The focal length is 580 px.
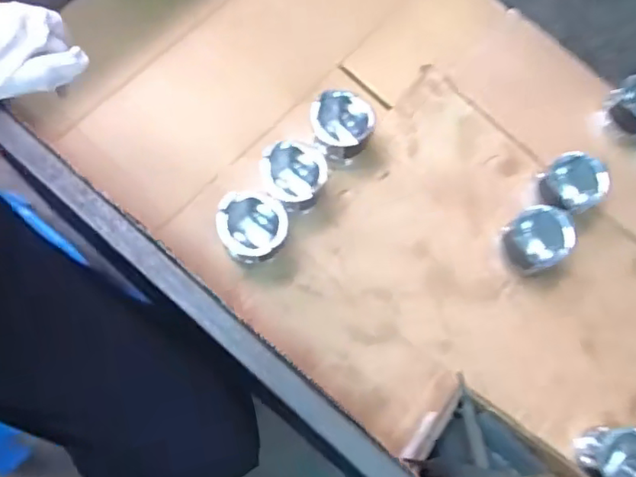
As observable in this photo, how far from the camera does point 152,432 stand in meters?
0.528

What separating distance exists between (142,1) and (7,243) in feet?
1.668

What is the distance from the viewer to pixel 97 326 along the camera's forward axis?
0.534 m

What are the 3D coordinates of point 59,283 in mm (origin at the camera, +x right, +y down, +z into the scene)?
(-229, 40, 526)

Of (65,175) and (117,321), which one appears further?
(117,321)

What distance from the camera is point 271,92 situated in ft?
2.906

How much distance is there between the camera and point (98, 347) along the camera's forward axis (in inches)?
20.92

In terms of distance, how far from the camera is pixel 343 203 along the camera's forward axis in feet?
2.690

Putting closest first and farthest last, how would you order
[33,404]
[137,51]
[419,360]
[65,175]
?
[65,175] < [33,404] < [419,360] < [137,51]

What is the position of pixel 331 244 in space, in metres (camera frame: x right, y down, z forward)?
(0.019, 0.008, 0.798)

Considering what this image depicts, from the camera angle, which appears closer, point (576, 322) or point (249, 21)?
point (576, 322)

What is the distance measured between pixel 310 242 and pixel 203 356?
0.282 m

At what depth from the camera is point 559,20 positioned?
2.866 feet

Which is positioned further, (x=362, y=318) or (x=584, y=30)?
(x=584, y=30)

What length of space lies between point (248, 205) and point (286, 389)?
38.6 cm

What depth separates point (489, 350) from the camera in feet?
2.556

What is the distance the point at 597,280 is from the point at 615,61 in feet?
1.107

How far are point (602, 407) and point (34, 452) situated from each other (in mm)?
884

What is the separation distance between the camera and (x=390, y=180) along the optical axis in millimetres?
824

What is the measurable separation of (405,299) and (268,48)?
428mm

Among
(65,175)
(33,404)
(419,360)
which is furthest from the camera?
(419,360)

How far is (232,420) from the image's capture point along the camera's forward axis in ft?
1.786

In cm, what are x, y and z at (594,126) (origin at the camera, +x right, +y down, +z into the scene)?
(43.0, -17.3, 88.5)
